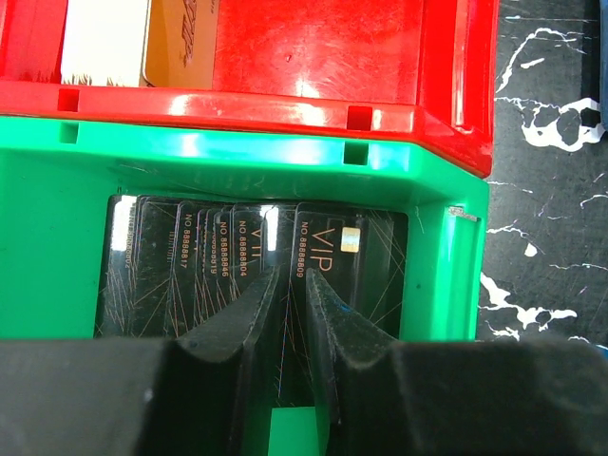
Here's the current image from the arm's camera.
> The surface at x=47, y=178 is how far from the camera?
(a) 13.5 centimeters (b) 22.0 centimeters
a
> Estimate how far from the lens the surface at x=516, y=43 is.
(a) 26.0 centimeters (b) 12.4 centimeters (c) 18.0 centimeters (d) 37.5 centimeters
c
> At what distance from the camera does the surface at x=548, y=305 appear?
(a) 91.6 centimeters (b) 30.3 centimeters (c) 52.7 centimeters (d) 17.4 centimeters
d
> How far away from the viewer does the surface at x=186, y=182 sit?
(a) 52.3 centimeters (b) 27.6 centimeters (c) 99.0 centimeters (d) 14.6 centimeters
d
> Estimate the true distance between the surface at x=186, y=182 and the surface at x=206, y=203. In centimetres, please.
2.5 centimeters
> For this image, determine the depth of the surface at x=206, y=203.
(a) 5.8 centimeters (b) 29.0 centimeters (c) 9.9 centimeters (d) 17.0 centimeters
d
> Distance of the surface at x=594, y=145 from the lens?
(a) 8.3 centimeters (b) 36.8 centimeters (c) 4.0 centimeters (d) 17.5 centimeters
d
